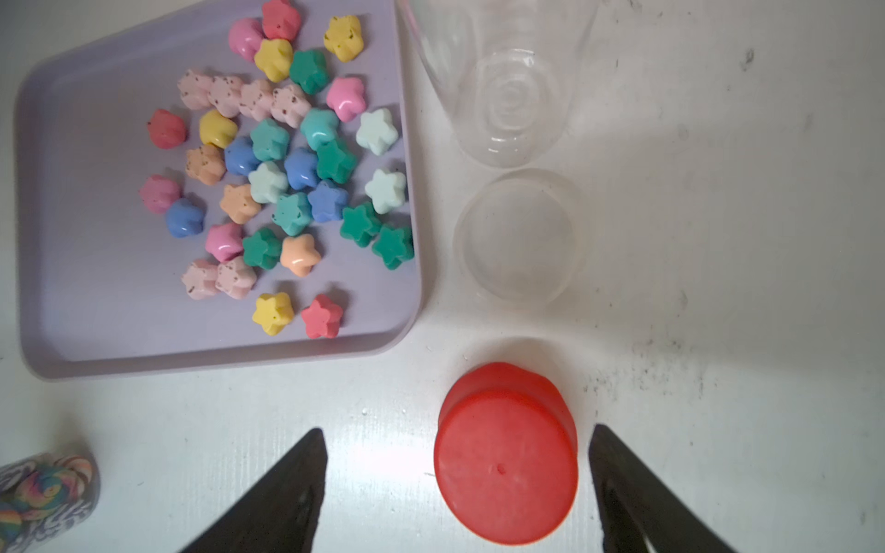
Q1. Would a person carrying the lilac plastic tray at pixel <109, 317> over to the red lid have to move it toward the right or the left side of the photo?
A) right B) left
A1. A) right

Q2. Suppose the lilac plastic tray at pixel <109, 317> doesn't move. Would the red lid have to travel farther from the camera or closer to the camera to reach it?
A) closer B) farther
A2. B) farther

Q3. Which vertical direction in the frame moves the gripper away from the red lid?
A) down B) up
A3. B) up

Q4. Select up or down. In the frame, which way is the lilac plastic tray at pixel <109, 317> from the red lid?
A) down B) up
A4. B) up

